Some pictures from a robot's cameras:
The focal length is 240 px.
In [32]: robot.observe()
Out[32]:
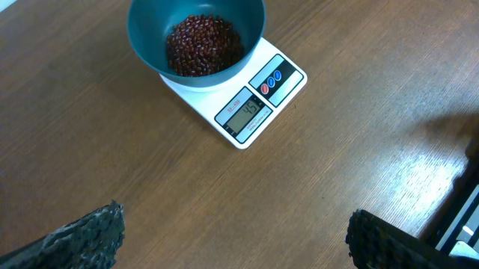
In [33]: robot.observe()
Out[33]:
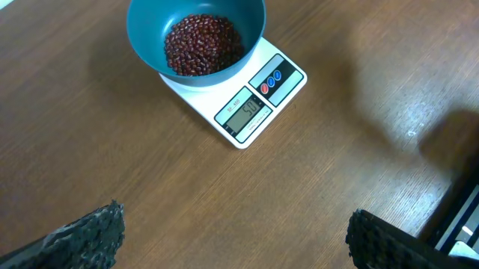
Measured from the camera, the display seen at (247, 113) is 13.7 inches away.
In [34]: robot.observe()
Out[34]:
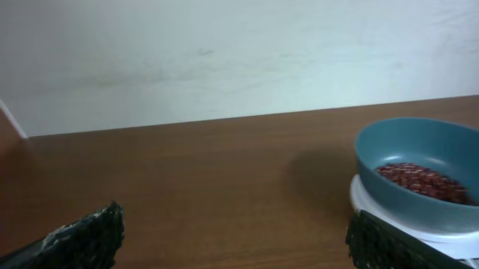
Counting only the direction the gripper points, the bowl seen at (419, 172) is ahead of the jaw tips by 8.2 inches.
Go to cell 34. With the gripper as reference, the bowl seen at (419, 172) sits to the right.
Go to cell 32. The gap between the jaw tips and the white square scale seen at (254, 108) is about 10.5 inches.
